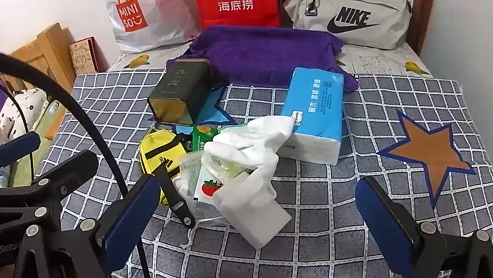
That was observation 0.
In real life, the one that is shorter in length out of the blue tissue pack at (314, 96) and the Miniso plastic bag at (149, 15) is the blue tissue pack.
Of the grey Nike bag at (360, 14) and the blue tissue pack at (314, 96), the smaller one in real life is the blue tissue pack.
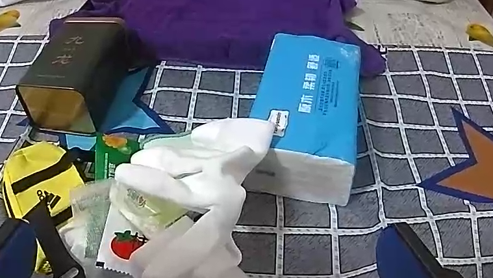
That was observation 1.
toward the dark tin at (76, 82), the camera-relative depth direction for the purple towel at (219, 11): closer
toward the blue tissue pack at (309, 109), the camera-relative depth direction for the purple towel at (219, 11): closer
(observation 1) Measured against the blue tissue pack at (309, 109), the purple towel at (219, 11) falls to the left in the image.
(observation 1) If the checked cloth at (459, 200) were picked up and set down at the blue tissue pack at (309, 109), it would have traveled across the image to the left.
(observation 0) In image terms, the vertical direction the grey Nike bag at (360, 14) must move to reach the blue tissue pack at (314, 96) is down.
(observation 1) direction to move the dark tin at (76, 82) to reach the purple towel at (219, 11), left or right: right
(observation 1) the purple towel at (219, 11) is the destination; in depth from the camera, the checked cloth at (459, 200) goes farther
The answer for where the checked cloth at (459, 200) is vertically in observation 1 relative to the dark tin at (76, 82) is down.
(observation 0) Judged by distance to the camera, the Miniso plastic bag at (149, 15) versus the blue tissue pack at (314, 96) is farther.
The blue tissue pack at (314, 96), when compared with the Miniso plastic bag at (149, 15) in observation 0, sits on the right.
